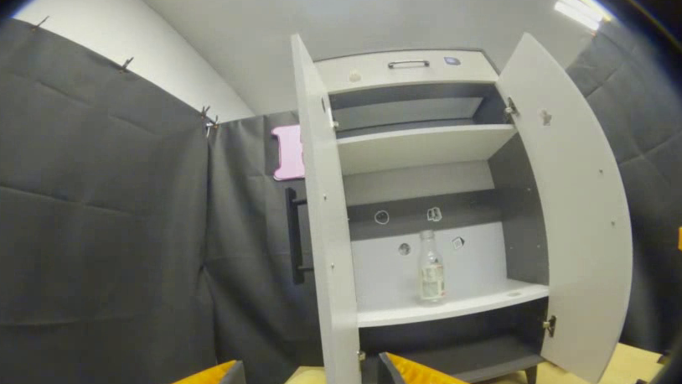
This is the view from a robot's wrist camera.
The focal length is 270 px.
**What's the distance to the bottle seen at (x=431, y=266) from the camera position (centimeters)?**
Approx. 61.5 centimeters.

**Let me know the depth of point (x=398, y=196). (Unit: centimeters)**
Approx. 88.5 centimeters.

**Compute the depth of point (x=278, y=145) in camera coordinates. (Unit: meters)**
Approx. 1.270 meters.

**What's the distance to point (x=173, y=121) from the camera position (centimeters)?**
Approx. 109.7 centimeters.

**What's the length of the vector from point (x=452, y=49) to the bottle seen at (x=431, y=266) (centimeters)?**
Approx. 74.8 centimeters.

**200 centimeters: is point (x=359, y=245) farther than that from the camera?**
No.

